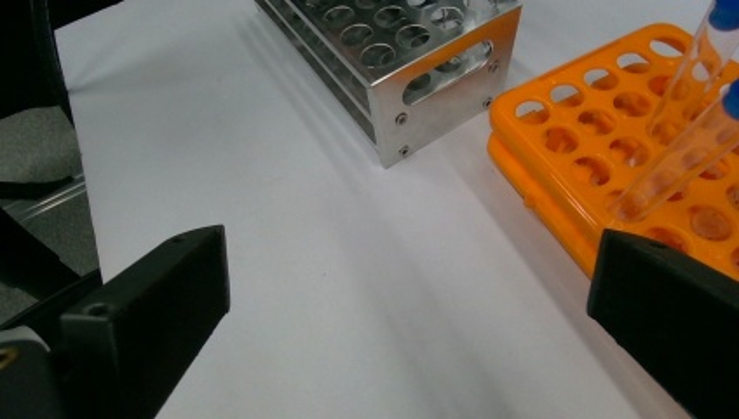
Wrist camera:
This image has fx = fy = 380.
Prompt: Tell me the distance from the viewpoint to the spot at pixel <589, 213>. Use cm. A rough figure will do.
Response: 17 centimeters

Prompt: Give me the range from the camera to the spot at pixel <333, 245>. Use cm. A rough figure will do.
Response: 24 centimeters

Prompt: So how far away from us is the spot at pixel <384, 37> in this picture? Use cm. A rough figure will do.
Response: 21 centimeters

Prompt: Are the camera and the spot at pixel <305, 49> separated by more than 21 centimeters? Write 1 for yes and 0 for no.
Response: 1

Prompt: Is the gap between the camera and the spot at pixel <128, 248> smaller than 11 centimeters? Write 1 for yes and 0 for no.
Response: 0

